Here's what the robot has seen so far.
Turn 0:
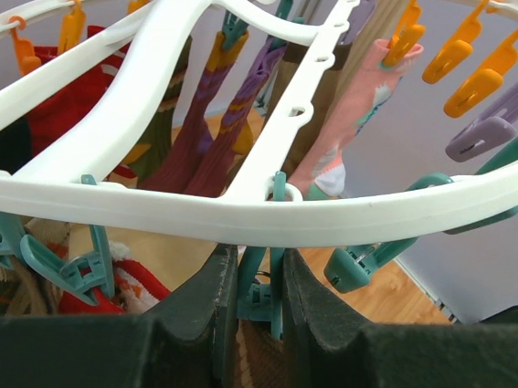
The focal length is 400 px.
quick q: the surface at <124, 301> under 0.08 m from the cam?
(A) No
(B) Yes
(A) No
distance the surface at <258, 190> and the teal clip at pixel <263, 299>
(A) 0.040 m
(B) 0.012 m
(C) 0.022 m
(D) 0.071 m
(A) 0.040 m
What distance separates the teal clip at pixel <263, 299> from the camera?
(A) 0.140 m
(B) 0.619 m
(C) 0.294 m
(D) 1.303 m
(A) 0.140 m
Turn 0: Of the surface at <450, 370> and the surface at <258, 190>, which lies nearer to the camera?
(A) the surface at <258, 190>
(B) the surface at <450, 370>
(B) the surface at <450, 370>
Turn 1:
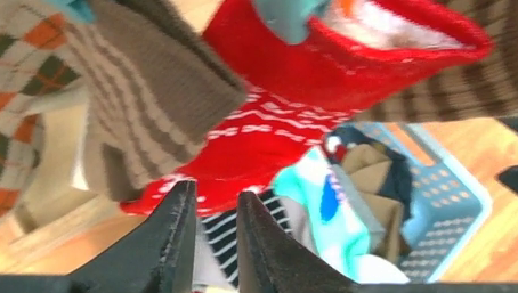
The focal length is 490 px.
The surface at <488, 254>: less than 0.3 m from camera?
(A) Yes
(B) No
(B) No
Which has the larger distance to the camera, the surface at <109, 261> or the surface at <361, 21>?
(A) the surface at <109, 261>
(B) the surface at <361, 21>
(B) the surface at <361, 21>
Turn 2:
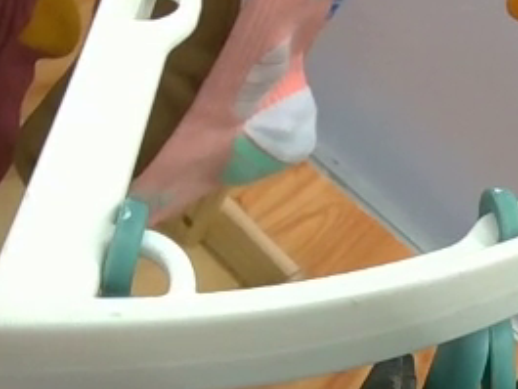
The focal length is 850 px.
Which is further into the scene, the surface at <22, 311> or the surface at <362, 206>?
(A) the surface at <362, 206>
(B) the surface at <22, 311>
(A) the surface at <362, 206>
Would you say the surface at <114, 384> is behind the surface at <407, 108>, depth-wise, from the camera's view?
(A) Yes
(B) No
(B) No
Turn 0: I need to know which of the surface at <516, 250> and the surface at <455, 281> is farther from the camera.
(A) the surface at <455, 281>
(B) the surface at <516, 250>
(A) the surface at <455, 281>
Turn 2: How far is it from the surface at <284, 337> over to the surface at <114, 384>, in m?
0.021 m
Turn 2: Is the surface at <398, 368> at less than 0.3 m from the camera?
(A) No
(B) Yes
(B) Yes
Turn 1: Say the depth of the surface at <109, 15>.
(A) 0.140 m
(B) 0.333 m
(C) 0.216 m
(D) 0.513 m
(A) 0.140 m
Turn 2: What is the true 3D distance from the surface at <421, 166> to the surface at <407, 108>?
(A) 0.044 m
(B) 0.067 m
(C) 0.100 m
(B) 0.067 m
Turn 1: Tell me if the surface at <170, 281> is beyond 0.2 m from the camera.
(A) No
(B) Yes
(A) No
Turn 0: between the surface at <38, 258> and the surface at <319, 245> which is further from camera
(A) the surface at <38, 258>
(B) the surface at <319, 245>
(A) the surface at <38, 258>
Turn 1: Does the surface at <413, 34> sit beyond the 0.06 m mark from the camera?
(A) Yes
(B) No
(A) Yes
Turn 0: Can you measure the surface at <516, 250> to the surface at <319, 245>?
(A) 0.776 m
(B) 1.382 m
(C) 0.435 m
(A) 0.776 m
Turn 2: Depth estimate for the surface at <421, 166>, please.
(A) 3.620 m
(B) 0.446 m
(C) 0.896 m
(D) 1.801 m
(C) 0.896 m
